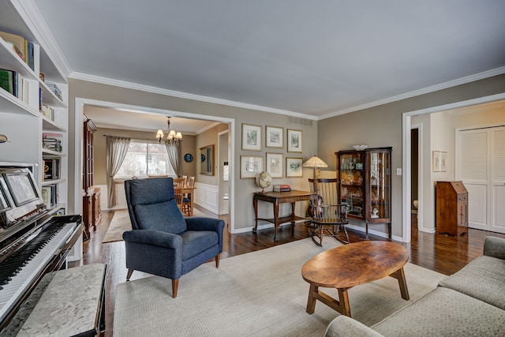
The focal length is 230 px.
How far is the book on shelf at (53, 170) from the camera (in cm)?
270.3
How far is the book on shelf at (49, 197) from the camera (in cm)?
256.6
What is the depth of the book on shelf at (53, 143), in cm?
269.7
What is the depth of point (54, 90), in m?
2.65
